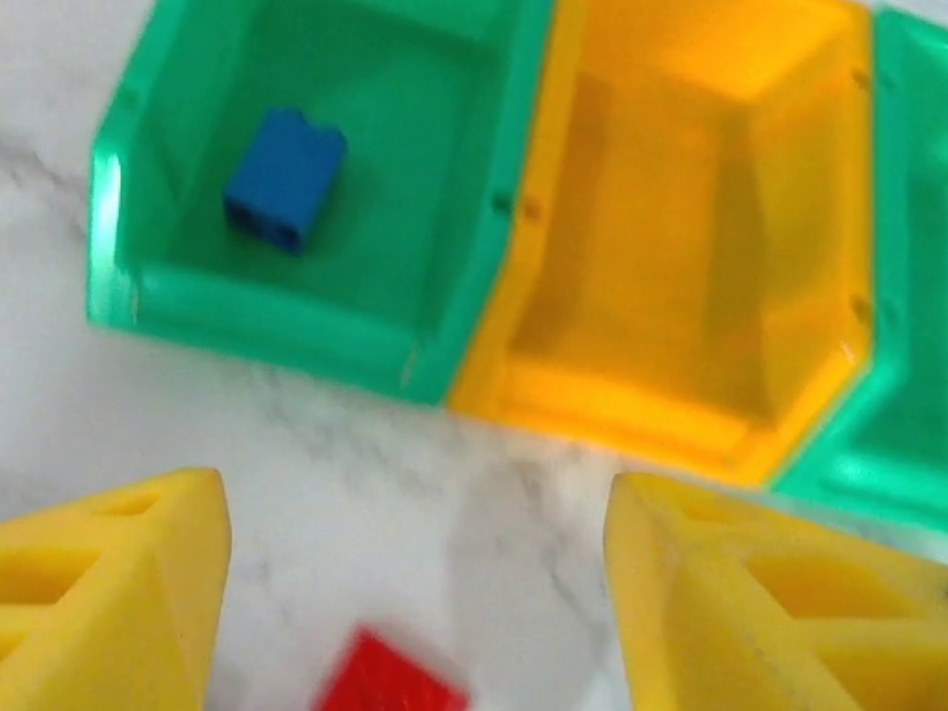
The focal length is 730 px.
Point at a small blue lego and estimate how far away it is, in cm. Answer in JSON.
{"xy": [279, 186], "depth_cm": 25.3}
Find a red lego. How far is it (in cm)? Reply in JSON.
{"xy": [379, 691], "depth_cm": 22.6}
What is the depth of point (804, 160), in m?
0.27
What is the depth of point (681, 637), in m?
0.07
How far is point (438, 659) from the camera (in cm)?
25.2
